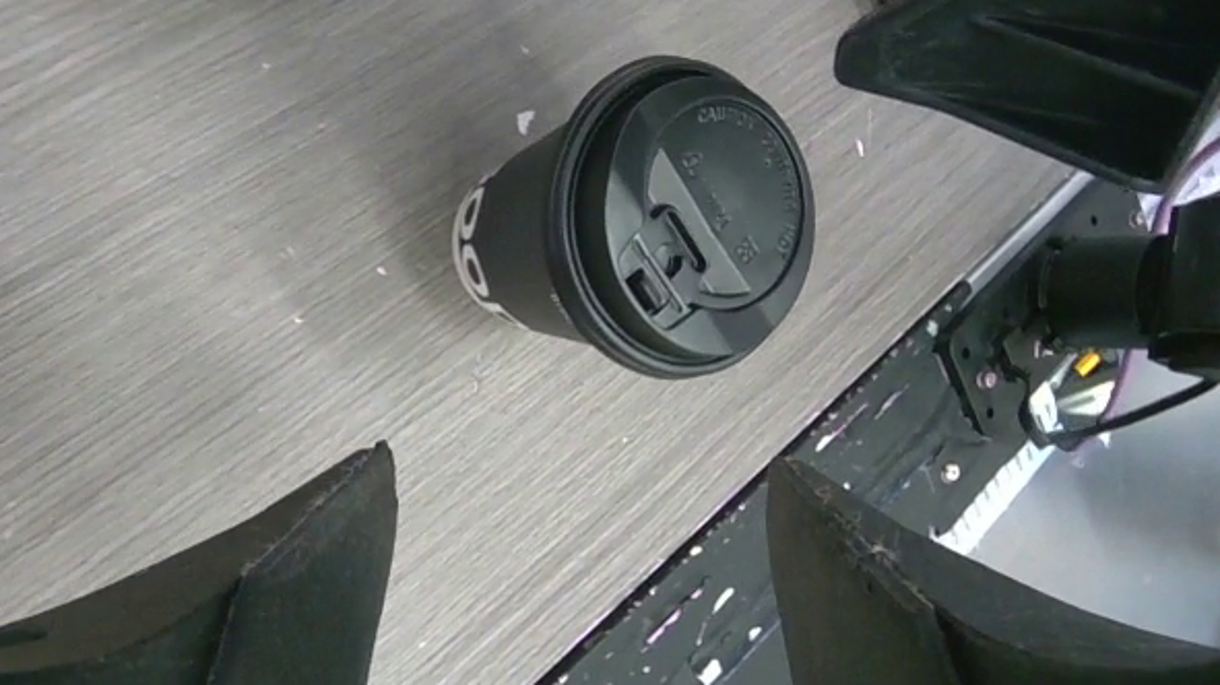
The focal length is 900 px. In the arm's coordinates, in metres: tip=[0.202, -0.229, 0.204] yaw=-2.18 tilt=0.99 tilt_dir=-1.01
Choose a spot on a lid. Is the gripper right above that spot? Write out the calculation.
Lid: pixel (692, 190)
Spot straight below the gripper: (308, 413)
Gap right in the picture ≈ 0.076 m
Gap up in the picture ≈ 0.065 m
Picture right, in the arm's axes = (cos(yaw), sin(yaw)) = (cos(-2.18), sin(-2.18)) = (-0.572, -0.820)
Picture up, in the arm's axes = (-sin(yaw), cos(yaw)) = (0.820, -0.572)
Move = gap right × picture right + gap up × picture up = 0.076 × (-0.572, -0.820) + 0.065 × (0.820, -0.572) = (0.010, -0.099) m
New position = tip + move = (0.202, -0.229) + (0.010, -0.099) = (0.212, -0.328) m
Length of the move = √(0.010² + (-0.099)²) = 0.100 m
Lined up (within 0.02 m)? 0.100 ≥ 0.02, so no
